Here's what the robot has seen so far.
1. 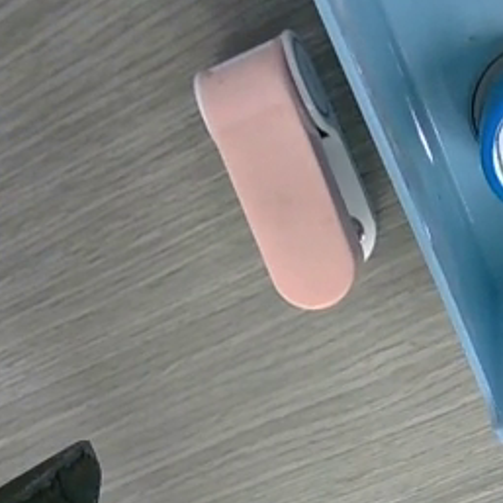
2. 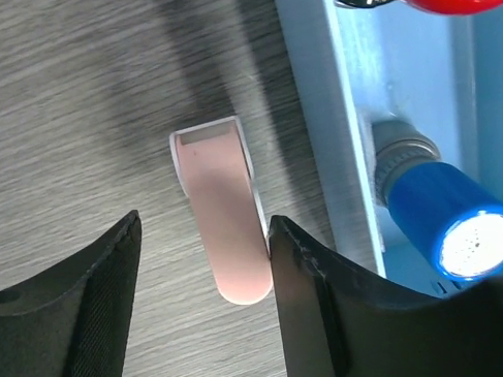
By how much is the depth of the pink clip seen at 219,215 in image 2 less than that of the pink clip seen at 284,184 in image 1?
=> 4.3 centimeters
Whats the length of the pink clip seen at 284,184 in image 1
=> 6.3 centimeters
